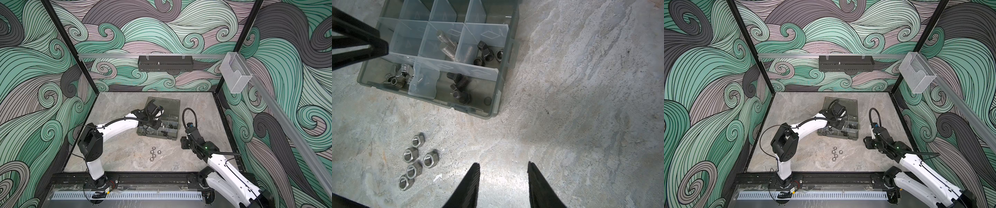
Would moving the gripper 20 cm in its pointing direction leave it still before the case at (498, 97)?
No.
